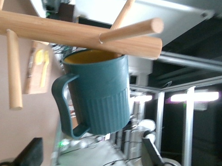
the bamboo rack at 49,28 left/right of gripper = Left.
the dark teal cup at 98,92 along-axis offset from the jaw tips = 0.017 m.
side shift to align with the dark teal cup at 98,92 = Right: 0.005 m.
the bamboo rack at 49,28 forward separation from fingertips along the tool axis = 0.016 m.
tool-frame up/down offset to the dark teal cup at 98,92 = Up: 0.045 m.
